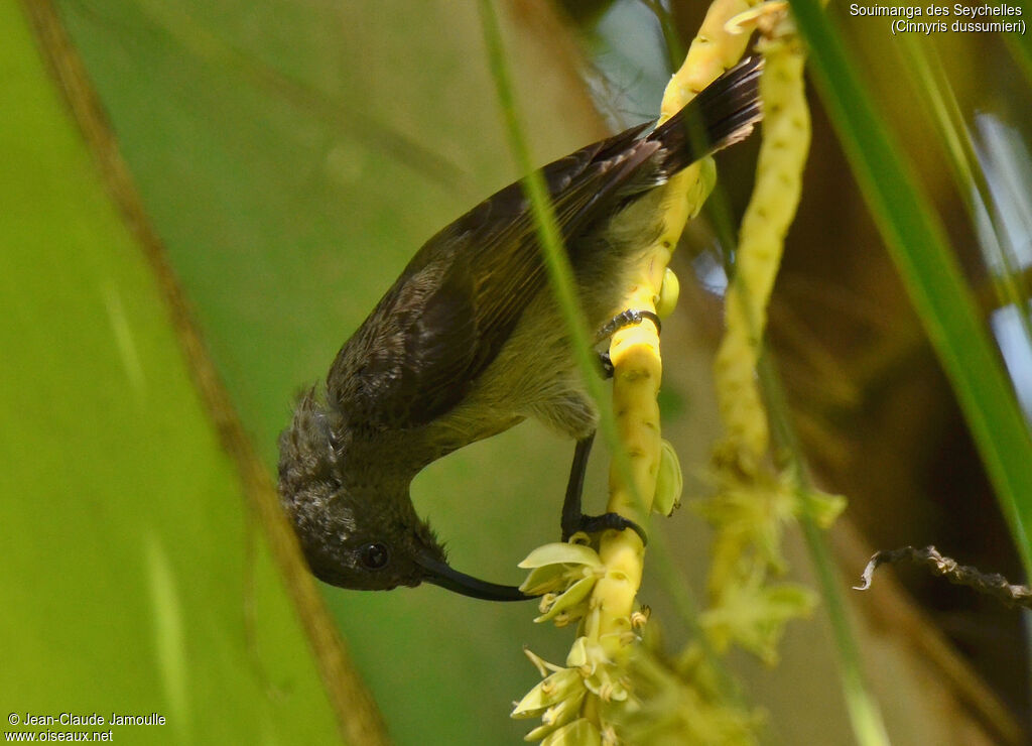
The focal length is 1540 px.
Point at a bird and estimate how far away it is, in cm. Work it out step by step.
Pixel: (484, 350)
Edges: (306, 561), (753, 56)
Apparent span = sqrt((753 - 306)**2 + (561 - 56)**2) = 674 px
True span ~ 8.9 cm
Distance from the camera = focal length * true span / apparent span = 1540 * 8.9 / 674 = 20.3 cm
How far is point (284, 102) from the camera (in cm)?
17.0
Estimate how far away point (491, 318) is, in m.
0.20
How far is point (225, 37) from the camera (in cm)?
16.5
